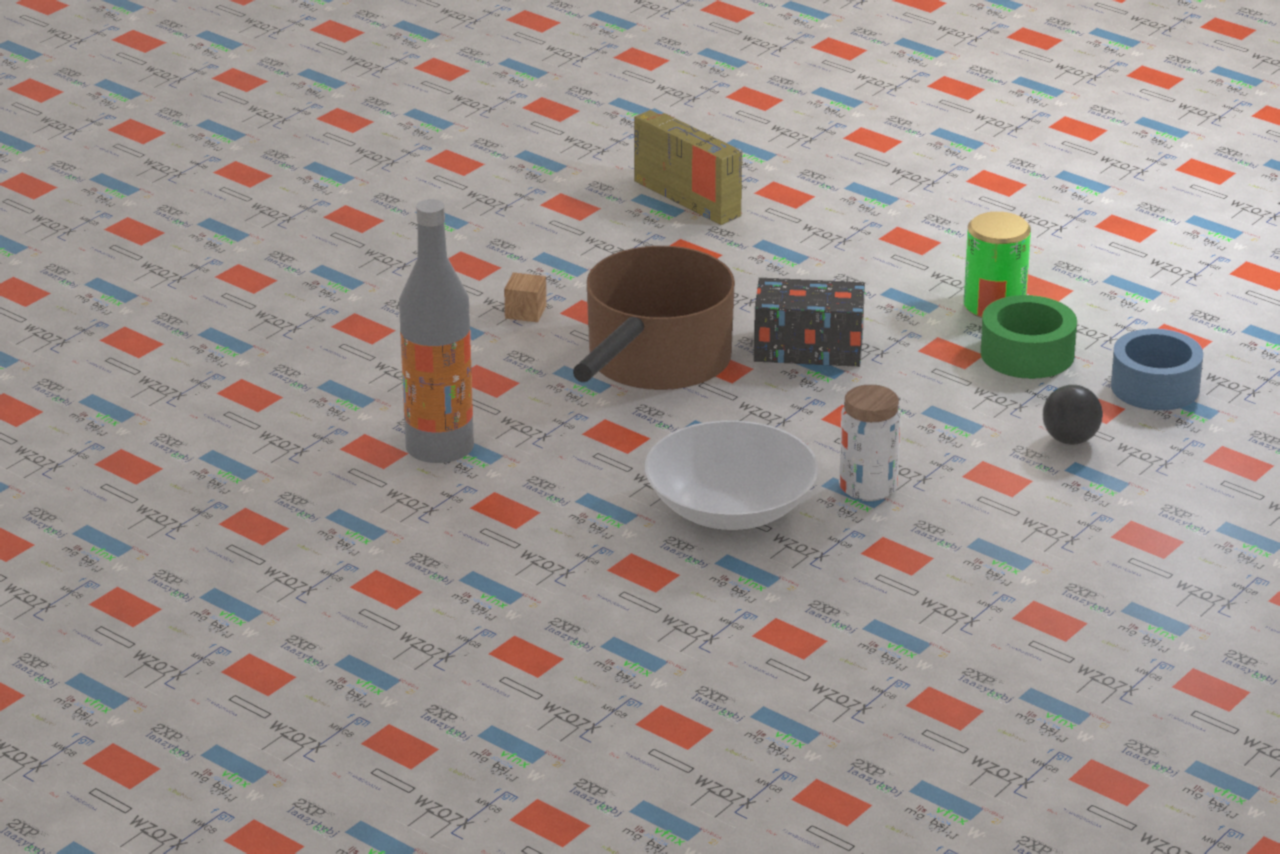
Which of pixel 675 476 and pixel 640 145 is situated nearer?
pixel 675 476

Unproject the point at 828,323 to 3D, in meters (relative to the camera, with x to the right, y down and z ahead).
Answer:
(0.215, -0.118, 3.942)

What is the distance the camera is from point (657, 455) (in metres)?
3.730

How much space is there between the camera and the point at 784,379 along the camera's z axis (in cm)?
394.6

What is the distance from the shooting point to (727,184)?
4232mm

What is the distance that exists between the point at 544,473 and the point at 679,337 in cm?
24.0

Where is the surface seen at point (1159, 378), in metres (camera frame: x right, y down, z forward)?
(0.582, -0.054, 3.864)

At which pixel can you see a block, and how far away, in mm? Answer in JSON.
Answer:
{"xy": [525, 297], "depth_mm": 4042}

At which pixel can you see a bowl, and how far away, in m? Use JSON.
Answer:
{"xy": [731, 473], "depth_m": 3.765}

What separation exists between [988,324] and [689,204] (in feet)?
1.636

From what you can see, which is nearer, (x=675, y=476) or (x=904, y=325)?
(x=675, y=476)

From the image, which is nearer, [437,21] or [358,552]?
[358,552]

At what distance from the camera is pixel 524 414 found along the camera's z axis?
3883 mm

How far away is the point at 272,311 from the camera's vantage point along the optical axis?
13.386 ft

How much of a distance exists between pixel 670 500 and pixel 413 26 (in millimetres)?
1310

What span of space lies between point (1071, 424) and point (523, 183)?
892 millimetres

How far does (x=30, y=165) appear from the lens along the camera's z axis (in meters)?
4.395

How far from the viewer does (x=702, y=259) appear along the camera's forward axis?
400.6cm

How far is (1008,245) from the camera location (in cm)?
400.1
